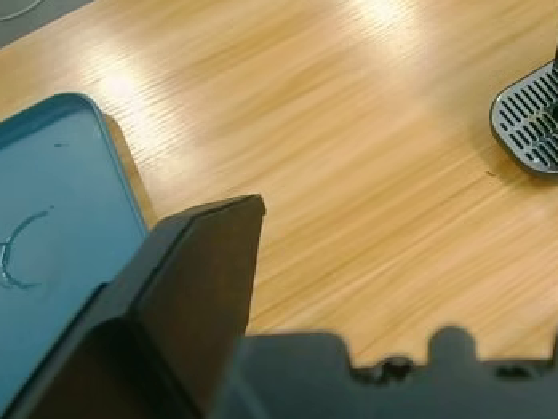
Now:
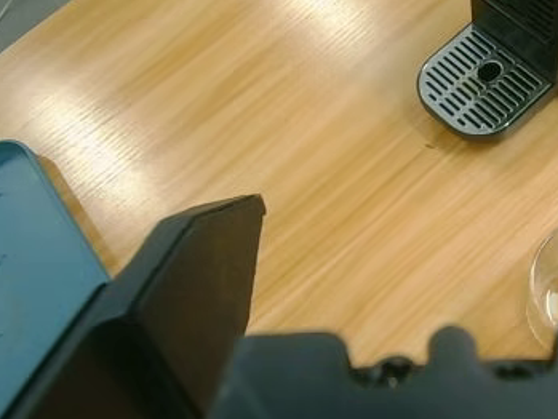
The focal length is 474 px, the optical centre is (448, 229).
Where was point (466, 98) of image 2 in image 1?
[537, 133]
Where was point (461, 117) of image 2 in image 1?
[529, 151]
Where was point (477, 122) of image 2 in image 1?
[545, 159]
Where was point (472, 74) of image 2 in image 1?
[547, 111]
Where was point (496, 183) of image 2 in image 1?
[552, 222]
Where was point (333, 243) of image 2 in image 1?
[379, 254]
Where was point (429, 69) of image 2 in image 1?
[504, 99]
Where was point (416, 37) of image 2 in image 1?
[493, 64]
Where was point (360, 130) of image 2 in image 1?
[424, 145]
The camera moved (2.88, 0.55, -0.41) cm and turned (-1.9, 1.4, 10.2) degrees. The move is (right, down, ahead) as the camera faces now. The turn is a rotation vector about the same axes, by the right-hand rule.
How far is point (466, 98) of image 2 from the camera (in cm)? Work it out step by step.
Same point in image 1: (537, 133)
Lens distortion: small
Corrected for the turn = (537, 133) rotated by (1.9, -1.4, -10.2) degrees = (506, 104)
Shift in x = 506 - 466 = 40 px
Pixels from centre = 506 - 448 = 58 px
Depth = (focal length * move right - pixels from centre * move ahead) / shift = (474 * 2.88 - 58 * (-0.41)) / 40 = (1365.12 - (-23.78)) / 40 = 1388.9 / 40 = 34.7 cm
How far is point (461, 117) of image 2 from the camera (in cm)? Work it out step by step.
Same point in image 1: (529, 151)
Lens distortion: small
Corrected for the turn = (529, 151) rotated by (1.9, -1.4, -10.2) degrees = (501, 123)
Shift in x = 501 - 461 = 40 px
Pixels from centre = 501 - 448 = 53 px
Depth = (focal length * move right - pixels from centre * move ahead) / shift = (474 * 2.88 - 53 * (-0.41)) / 40 = (1365.12 - (-21.73)) / 40 = 1386.85 / 40 = 34.7 cm
